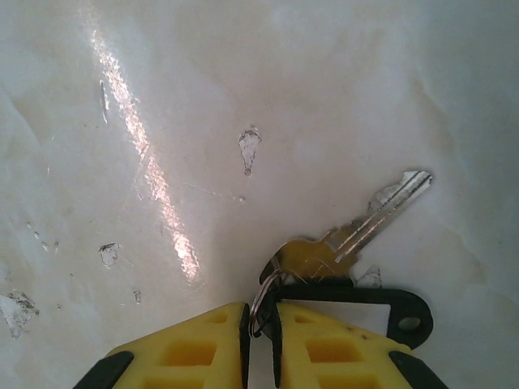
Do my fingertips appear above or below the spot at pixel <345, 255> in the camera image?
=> below
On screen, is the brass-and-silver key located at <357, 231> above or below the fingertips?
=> above
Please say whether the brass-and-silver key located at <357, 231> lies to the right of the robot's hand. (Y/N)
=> Y
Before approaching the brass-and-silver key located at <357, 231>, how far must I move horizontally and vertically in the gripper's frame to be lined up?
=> right by 1.0in / up by 1.0in
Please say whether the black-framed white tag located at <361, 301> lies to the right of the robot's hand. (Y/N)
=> Y
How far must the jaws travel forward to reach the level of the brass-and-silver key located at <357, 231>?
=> 0.2in
